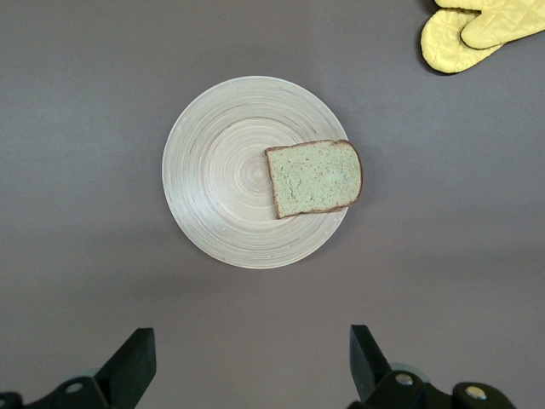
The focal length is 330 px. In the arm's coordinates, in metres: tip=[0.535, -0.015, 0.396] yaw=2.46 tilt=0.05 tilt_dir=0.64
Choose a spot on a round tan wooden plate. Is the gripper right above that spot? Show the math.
Round tan wooden plate: pixel (222, 179)
Where the gripper would land: (272, 212)
Gap right in the image ≈ -0.082 m
Gap up in the image ≈ 0.057 m
Image right, in the arm's axes = (cos(yaw), sin(yaw)) = (cos(2.46), sin(2.46)) = (-0.777, 0.630)
Image up, in the arm's axes = (-sin(yaw), cos(yaw)) = (-0.630, -0.777)
Move = gap right × image right + gap up × image up = -0.082 × (-0.777, 0.630) + 0.057 × (-0.630, -0.777) = (0.028, -0.096) m
Target = tip + move = (0.535, -0.015) + (0.028, -0.096) = (0.563, -0.111) m
Distance to move = √(0.028² + (-0.096)²) = 0.100 m
Lined up (within 0.02 m)? 0.100 ≥ 0.02, so no
